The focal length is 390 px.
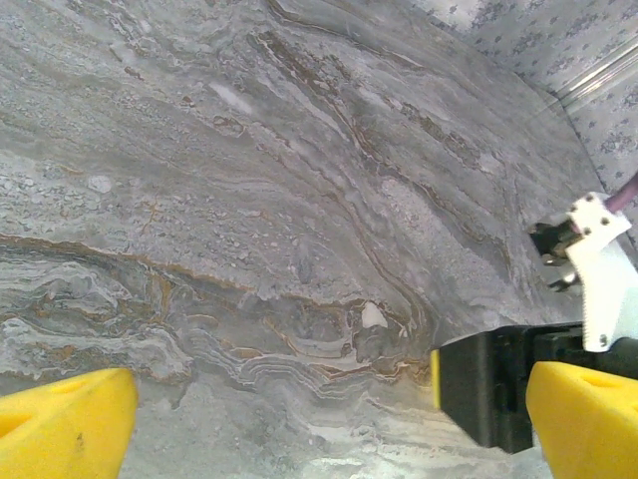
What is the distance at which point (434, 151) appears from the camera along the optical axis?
39.9 cm

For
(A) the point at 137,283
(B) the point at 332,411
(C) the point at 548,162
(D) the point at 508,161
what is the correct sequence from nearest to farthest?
(A) the point at 137,283 < (B) the point at 332,411 < (D) the point at 508,161 < (C) the point at 548,162

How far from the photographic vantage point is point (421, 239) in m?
0.327

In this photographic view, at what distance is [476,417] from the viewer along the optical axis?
206mm

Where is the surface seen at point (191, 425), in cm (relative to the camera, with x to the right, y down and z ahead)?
(-6.0, 8.5, 17.7)

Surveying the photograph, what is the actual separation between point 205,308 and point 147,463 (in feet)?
0.236

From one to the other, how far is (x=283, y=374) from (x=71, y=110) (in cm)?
18.2

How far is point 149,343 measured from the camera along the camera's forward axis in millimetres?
181

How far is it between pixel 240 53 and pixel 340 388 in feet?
0.826

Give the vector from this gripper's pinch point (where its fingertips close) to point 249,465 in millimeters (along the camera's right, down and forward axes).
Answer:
(-36, 71, 91)

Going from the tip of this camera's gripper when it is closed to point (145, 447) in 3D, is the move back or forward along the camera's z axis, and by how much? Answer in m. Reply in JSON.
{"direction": "forward", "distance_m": 0.071}

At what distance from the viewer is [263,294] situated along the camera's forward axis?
22.5cm

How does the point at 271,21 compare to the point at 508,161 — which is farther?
the point at 508,161

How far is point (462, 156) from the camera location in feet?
1.403

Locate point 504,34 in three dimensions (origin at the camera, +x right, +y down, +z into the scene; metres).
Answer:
(0.296, -0.336, 0.633)

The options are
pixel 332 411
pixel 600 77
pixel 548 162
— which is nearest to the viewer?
pixel 332 411

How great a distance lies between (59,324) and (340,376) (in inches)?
5.75

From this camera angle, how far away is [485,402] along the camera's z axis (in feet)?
0.666

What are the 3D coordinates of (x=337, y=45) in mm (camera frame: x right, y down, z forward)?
(13, -190, 381)

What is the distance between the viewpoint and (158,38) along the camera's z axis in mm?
260

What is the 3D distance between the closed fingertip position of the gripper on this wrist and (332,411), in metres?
0.139

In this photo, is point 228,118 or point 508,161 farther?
point 508,161

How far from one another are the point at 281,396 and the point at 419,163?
25.6 cm

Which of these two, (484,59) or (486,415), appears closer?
(486,415)

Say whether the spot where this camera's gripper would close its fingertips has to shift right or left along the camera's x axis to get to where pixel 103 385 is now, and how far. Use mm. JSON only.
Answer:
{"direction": "left", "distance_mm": 48}

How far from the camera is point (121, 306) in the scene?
18.1 centimetres

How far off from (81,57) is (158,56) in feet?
0.152
